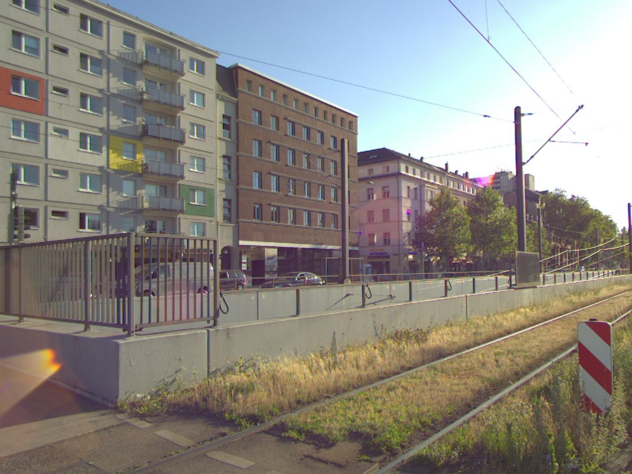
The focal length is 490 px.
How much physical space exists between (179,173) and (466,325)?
112 ft

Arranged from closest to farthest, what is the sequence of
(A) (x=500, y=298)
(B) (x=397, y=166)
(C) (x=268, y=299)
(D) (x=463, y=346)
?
(D) (x=463, y=346) → (A) (x=500, y=298) → (C) (x=268, y=299) → (B) (x=397, y=166)

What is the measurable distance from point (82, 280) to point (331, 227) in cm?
5304

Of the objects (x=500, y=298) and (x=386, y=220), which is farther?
(x=386, y=220)

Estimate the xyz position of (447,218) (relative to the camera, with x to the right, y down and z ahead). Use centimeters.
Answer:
(1792, -250, 6755)

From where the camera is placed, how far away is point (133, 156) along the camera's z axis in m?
38.7

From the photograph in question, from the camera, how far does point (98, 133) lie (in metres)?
36.5

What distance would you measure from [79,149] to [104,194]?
3.48 metres

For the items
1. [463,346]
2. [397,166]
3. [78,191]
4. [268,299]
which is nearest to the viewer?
[463,346]

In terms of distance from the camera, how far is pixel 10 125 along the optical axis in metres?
32.0

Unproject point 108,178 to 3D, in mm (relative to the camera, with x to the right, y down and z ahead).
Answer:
(-15600, -4260, 36876)

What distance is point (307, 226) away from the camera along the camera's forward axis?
55398 millimetres

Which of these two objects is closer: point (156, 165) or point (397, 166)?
point (156, 165)

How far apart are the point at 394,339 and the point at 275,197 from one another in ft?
140

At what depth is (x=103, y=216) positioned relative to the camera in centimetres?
3639

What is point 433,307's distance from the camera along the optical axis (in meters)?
11.9

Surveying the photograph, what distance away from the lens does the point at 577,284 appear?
22.1 meters

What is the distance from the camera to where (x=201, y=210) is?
43505 millimetres

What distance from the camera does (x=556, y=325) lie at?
11924mm

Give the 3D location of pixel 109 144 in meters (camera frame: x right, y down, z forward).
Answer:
(-15.60, -6.71, 37.10)

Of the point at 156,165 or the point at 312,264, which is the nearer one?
the point at 156,165

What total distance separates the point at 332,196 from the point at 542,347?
51671 mm

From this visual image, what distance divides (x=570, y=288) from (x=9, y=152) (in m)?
33.5
